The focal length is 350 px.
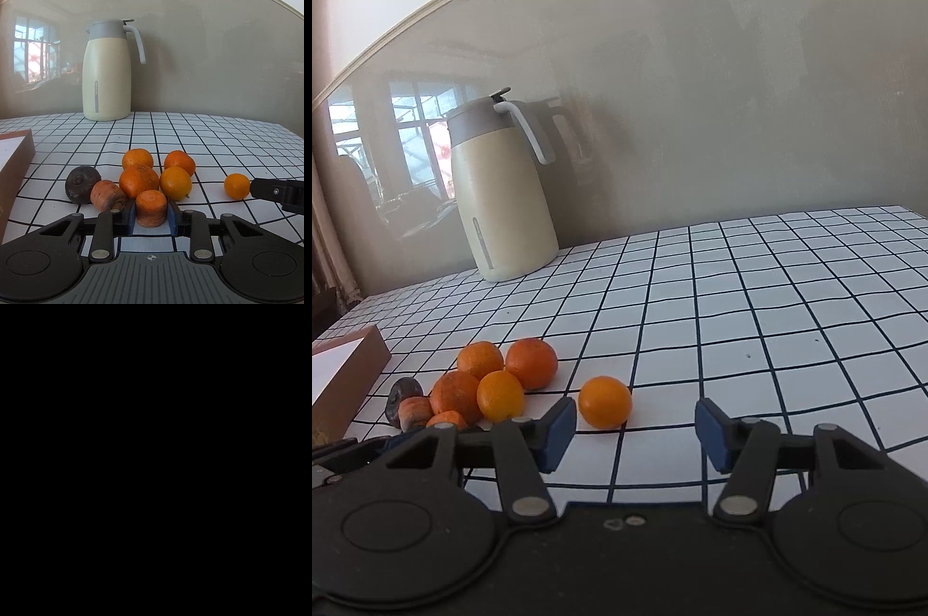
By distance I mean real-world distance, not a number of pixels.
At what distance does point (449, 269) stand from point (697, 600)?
74.0cm

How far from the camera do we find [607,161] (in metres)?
0.529

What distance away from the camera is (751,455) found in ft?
0.232

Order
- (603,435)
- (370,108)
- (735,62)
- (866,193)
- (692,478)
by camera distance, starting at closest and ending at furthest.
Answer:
(692,478) < (603,435) < (735,62) < (866,193) < (370,108)

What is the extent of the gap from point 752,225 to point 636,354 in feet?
1.014

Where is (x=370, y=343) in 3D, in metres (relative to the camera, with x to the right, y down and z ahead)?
(-0.286, 0.037, 0.330)

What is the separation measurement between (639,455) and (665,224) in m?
0.442

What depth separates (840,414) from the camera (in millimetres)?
160

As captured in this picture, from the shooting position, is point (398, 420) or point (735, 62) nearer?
point (398, 420)

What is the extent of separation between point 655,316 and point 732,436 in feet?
0.732

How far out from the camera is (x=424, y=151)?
56.1 cm

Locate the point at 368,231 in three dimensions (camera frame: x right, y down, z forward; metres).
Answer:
(-0.590, -0.184, 0.663)

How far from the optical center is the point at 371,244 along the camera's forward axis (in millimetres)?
679

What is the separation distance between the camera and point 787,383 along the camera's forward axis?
0.195m

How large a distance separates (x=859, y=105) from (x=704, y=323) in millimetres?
476

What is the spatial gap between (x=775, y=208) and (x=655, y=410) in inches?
17.29

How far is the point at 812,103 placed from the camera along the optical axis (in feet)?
1.386

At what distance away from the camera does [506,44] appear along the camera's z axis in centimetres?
45.3

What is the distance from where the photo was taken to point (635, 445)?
0.611ft

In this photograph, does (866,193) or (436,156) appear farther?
(436,156)

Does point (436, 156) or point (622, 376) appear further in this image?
point (436, 156)

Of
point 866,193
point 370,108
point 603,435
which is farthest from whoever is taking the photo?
point 370,108

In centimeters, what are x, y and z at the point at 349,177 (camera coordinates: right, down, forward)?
(-63.6, -31.2, 60.6)
